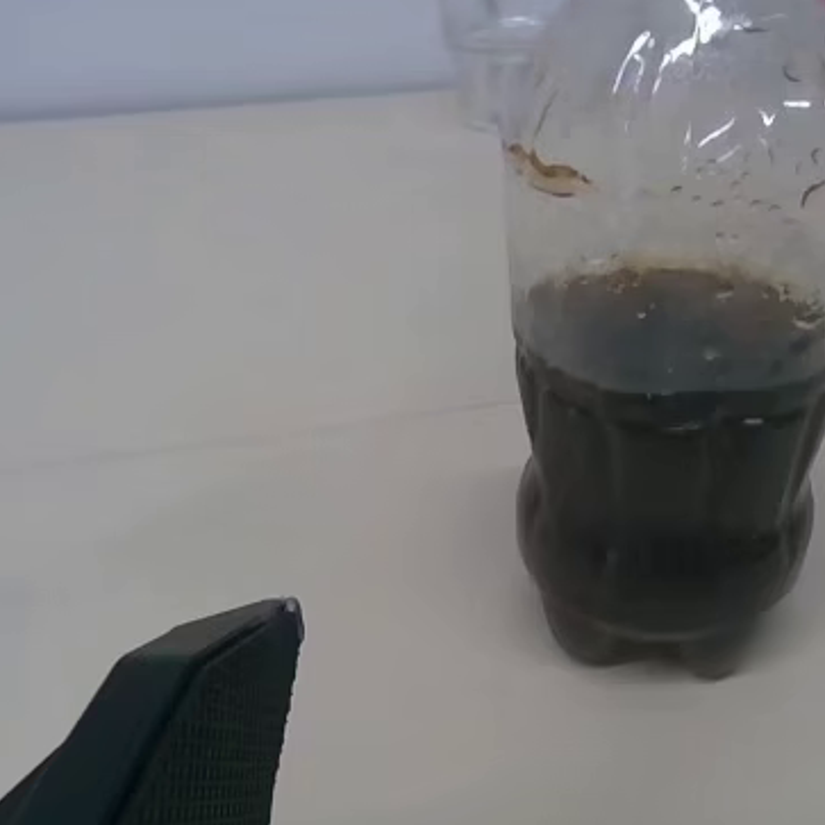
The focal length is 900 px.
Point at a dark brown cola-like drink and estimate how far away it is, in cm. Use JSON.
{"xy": [678, 389], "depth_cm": 15.6}
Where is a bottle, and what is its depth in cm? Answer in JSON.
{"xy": [687, 139], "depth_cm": 14.8}
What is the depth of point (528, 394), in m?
0.173
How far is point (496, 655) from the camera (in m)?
0.199
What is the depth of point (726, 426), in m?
0.158
